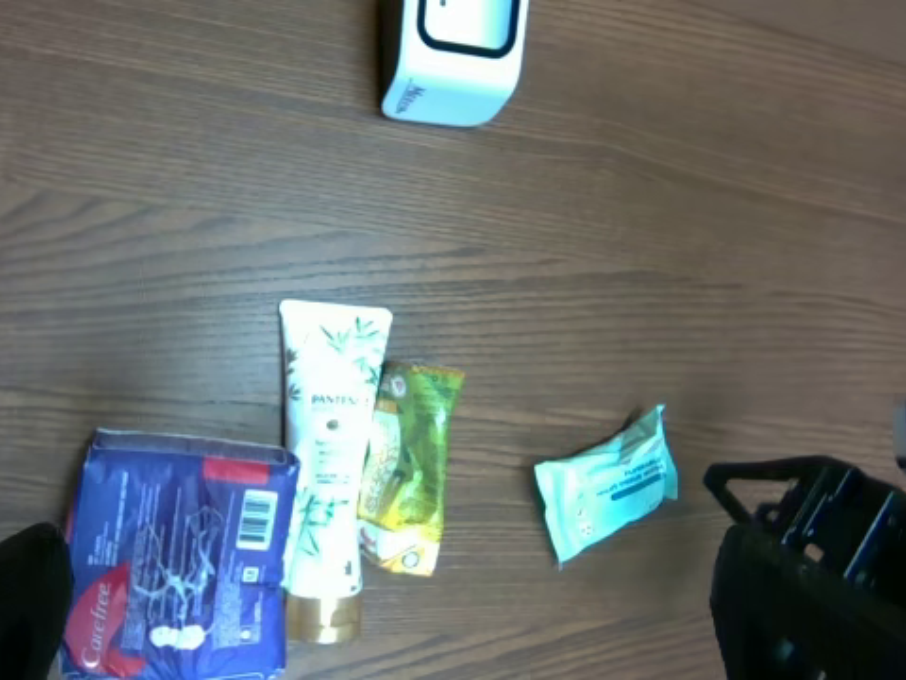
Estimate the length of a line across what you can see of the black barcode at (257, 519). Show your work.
Physical span ≈ 3.3 cm
Edge pixels: (252, 549), (262, 491)
Span in pixels = √((262 - 252)² + (549 - 491)²) = 59 px
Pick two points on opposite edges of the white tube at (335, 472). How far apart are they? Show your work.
Physical span ≈ 21.4 cm
Edge pixels: (335, 305), (335, 641)
Span in pixels = 641 - 305 = 336 px
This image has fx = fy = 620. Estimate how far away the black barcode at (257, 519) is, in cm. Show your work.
Distance from the camera = focal length · physical span / span in pixels = 620 · 3.3 / 59 = 34.7 cm
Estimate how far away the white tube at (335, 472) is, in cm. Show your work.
Distance from the camera = focal length · physical span / span in pixels = 620 · 21.4 / 336 = 39.5 cm
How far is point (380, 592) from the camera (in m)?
0.427
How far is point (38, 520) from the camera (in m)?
0.365
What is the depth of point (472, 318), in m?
0.466
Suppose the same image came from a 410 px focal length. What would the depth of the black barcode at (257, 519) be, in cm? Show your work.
Distance from the camera = focal length · physical span / span in pixels = 410 · 3.3 / 59 = 22.9 cm
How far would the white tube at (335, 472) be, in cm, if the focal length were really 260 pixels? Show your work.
Distance from the camera = focal length · physical span / span in pixels = 260 · 21.4 / 336 = 16.6 cm
